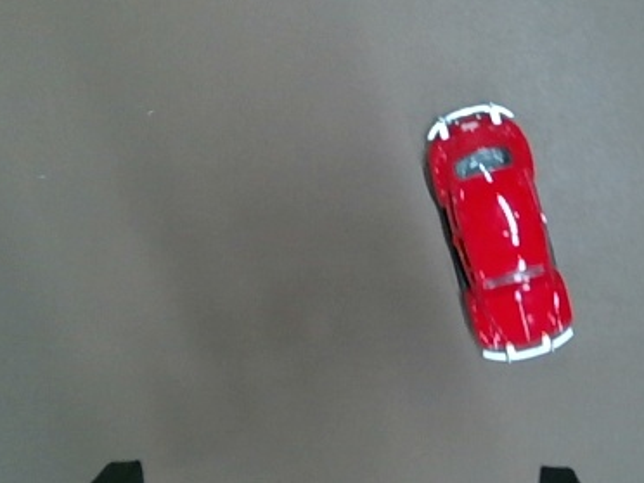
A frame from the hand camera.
Find out if pixel 471,168 is farther than 4.9 in from the camera

yes

Which is farther out, pixel 508,350 or pixel 199,480?

pixel 199,480

Say how far pixel 437,80 is from pixel 199,480. I need it in inches. No need to be exact. Leave out the unit.

9

How far would I have to move to get from pixel 319,40 to pixel 433,399 in a straight line? I need it in inches. No need to be exact. Leave out the unit.

7

What's the distance from my viewpoint to pixel 437,80? I need it in inches. No need to be exact. Leave out the unit.

12

Camera-to-pixel 340,371 range? I need it in inches. No need to be exact. Leave out the unit.

13

